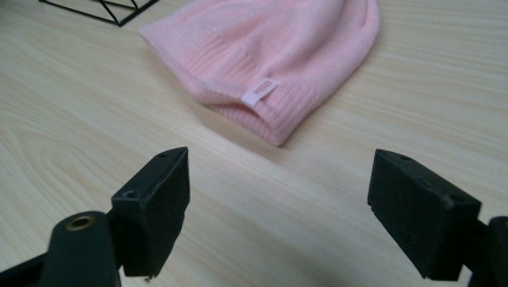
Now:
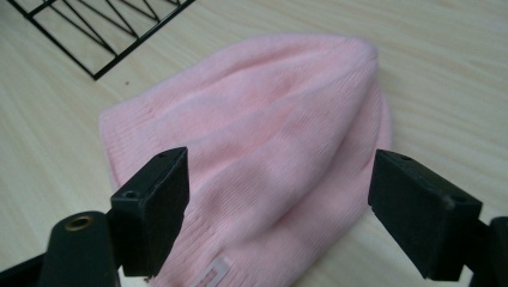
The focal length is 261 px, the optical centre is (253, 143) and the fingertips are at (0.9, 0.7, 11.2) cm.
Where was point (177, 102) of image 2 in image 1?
[207, 10]
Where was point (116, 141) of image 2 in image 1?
[160, 37]
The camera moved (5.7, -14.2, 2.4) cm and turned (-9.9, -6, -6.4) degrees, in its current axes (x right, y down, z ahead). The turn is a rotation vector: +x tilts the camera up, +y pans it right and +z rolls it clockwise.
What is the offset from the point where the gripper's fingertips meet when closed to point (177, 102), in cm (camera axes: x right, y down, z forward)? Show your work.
In image 1: (207, 10)
Lens distortion: small
Without the rotation = (207, 10) rotated by (9.9, 6, 6.4) degrees = (250, -54)
Shift in y = -54 − 102 = -156 px
Pixels from centre = -54 − 143 = -197 px
Depth = (focal length × move down − pixels from centre × move ahead) ÷ shift = (261 × (-14.2) − (-197) × 2.4) ÷ (-156) = (-3706.2 − (-472.8)) ÷ (-156) = -3233.4 ÷ (-156) = 20.7 cm
Right of the camera = (x − centre x) × depth ÷ focal length = (177 − 253) × 20.7 ÷ 261 = -6.0 cm
Down from the camera = (y − centre y) × depth ÷ focal length = (102 − 143) × 20.7 ÷ 261 = -3.3 cm
From the fingertips = (right, down, depth) − fingertips = (-6.0, -3.3, 20.7) − (0.9, 0.7, 11.2) = (-6.9, -4.0, 9.5) cm
Would the fingertips close on that exact spot? no
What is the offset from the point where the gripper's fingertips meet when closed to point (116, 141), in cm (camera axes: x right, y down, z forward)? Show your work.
In image 1: (160, 37)
Lens distortion: small
Without the rotation = (160, 37) rotated by (9.9, 6, 6.4) degrees = (198, -25)
Shift in y = -25 − 141 = -166 px
Pixels from centre = -25 − 143 = -168 px
Depth = (focal length × move down − pixels from centre × move ahead) ÷ shift = (261 × (-14.2) − (-168) × 2.4) ÷ (-166) = (-3706.2 − (-403.2)) ÷ (-166) = -3303 ÷ (-166) = 19.9 cm
Right of the camera = (x − centre x) × depth ÷ focal length = (116 − 253) × 19.9 ÷ 261 = -10.4 cm
Down from the camera = (y − centre y) × depth ÷ focal length = (141 − 143) × 19.9 ÷ 261 = -0.2 cm
From the fingertips = (right, down, depth) − fingertips = (-10.4, -0.2, 19.9) − (0.9, 0.7, 11.2) = (-11.3, -0.9, 8.7) cm
Would the fingertips close on that exact spot? no
